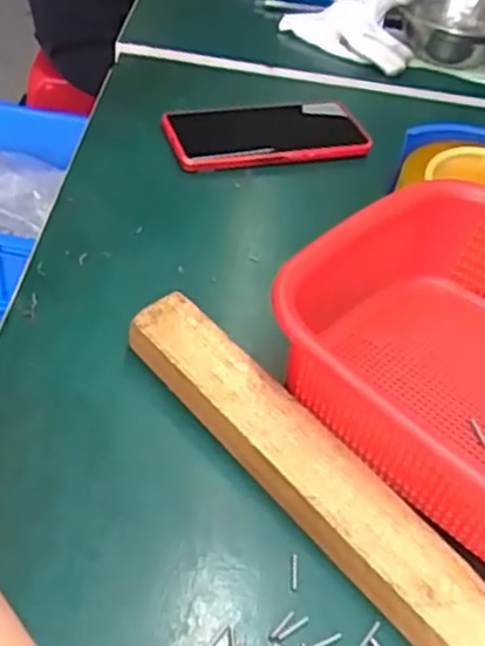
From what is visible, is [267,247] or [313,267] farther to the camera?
[267,247]

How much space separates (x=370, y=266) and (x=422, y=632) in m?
0.22

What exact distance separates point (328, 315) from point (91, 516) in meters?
0.18

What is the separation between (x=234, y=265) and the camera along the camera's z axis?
520 mm

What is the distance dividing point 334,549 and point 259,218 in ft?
0.92

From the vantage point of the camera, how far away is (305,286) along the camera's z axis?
41.3 cm

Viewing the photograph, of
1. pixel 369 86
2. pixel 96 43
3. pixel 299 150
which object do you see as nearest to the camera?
pixel 299 150

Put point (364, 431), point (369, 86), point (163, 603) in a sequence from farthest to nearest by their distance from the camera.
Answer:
point (369, 86), point (364, 431), point (163, 603)

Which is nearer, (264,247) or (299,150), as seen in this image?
(264,247)

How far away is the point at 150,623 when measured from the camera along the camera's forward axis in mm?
334

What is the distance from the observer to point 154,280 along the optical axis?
499 mm

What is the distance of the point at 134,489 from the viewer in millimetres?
389

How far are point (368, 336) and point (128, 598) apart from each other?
0.23 metres

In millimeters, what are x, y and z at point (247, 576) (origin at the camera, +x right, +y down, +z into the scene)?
(2, 122, 359)

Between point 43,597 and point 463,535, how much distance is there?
20.5cm

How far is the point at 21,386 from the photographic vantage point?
0.42 m

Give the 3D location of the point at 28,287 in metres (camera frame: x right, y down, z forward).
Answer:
(-0.139, -0.023, 0.475)

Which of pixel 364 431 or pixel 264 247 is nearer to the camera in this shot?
pixel 364 431

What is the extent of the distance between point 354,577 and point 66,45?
1.03m

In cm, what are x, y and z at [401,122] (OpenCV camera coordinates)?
(15.0, -19.2, 72.9)

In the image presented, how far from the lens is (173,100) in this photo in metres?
0.65

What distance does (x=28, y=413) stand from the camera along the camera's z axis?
406 millimetres

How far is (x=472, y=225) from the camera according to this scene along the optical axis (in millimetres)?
499
